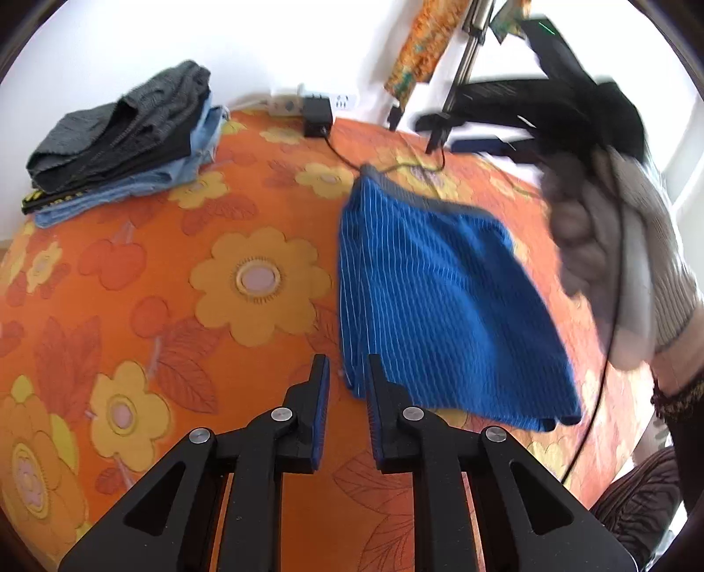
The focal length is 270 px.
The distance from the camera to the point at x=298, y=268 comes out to 7.9 inches.
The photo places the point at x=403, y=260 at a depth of 8.3 inches.
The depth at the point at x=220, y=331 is 6.2 inches.
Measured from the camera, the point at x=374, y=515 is 4.5 inches away.
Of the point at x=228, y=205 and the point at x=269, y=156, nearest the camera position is the point at x=228, y=205.
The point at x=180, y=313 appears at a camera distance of 6.2 inches.
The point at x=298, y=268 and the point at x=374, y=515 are 7.0 inches apart.
